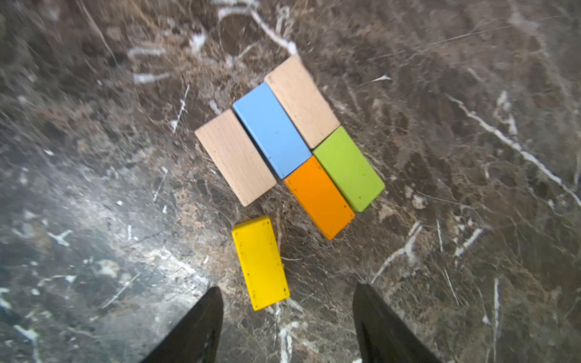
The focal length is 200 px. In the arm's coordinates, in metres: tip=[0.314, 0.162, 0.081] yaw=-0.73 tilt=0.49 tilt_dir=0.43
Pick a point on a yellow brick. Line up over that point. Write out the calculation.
Yellow brick: at (259, 263)
Where the gripper would land: (274, 251)
Error right in the image ≈ -0.011 m
Error up in the image ≈ -0.007 m
Image right, in the arm's axes = (cos(yaw), sin(yaw)) = (cos(-0.73), sin(-0.73)) = (0.745, -0.667)
Image up, in the arm's axes = (-sin(yaw), cos(yaw)) = (0.667, 0.745)
Move = error right × image right + error up × image up = -0.011 × (0.745, -0.667) + (-0.007) × (0.667, 0.745) = (-0.013, 0.002) m
Target = tip + move = (0.314, 0.162) + (-0.013, 0.002) = (0.301, 0.164) m
Length of the move = √((-0.013)² + 0.002²) = 0.013 m
Lined up already (within 0.02 m)? 0.013 < 0.02, so yes
